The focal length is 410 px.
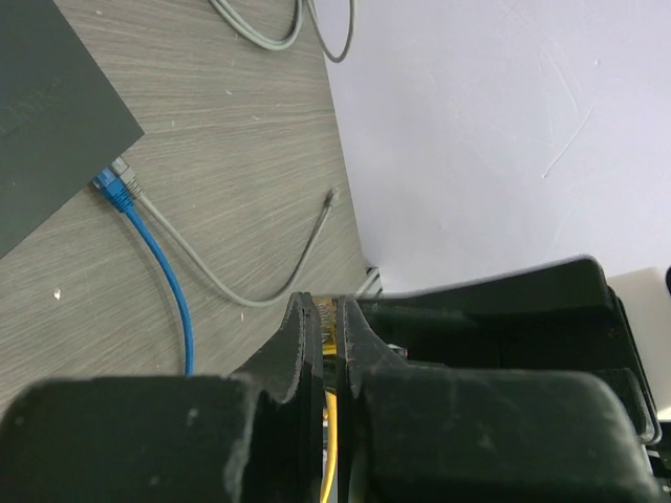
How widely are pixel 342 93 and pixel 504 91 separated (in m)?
0.26

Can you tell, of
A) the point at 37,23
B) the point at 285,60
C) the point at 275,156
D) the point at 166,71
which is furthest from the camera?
the point at 285,60

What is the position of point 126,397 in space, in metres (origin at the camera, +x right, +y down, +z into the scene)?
(-0.017, 0.012, 0.033)

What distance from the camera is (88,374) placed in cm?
27.0

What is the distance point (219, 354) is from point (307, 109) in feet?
1.22

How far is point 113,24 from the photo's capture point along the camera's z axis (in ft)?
1.01

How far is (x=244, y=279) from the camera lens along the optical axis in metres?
0.43

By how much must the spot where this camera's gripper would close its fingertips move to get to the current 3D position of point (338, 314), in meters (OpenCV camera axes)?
(0.004, 0.000, -0.030)

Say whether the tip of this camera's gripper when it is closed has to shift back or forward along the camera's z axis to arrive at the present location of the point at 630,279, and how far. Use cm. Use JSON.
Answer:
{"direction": "forward", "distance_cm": 2.0}

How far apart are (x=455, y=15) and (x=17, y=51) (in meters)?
0.57

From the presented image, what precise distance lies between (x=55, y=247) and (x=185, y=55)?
217 mm

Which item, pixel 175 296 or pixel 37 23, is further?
pixel 175 296

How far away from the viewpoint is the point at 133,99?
12.57 inches

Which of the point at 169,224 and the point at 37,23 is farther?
the point at 169,224

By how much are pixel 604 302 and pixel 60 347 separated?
29.5cm

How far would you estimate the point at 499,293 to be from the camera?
0.17m

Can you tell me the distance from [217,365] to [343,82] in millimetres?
515

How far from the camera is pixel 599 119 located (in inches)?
23.08

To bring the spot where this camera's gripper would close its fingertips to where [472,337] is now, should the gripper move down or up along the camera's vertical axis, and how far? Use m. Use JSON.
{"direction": "down", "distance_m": 0.021}

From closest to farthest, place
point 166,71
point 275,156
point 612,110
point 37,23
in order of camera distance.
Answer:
1. point 37,23
2. point 166,71
3. point 275,156
4. point 612,110

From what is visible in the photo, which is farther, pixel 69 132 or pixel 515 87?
pixel 515 87

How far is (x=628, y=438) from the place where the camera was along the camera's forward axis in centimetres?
3.1

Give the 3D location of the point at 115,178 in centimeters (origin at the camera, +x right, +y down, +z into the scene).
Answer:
(-15.3, -5.2, 28.2)

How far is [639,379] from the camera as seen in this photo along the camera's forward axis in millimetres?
147

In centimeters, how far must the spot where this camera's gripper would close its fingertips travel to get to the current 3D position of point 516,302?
7.9

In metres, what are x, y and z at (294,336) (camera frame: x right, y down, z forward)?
(-0.010, 0.020, 0.100)

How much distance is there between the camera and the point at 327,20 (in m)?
0.67
